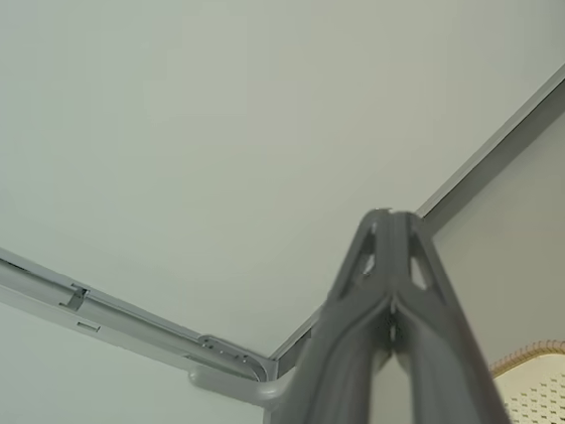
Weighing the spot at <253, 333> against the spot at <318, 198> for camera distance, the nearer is the spot at <318, 198>.
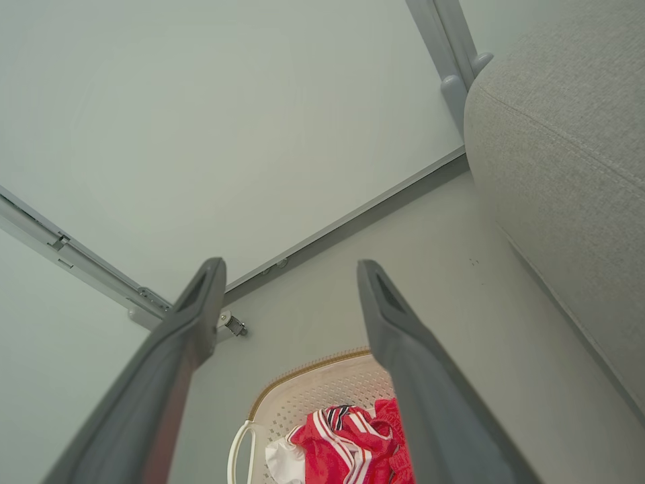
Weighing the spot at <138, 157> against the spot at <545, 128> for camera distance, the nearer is the spot at <545, 128>.
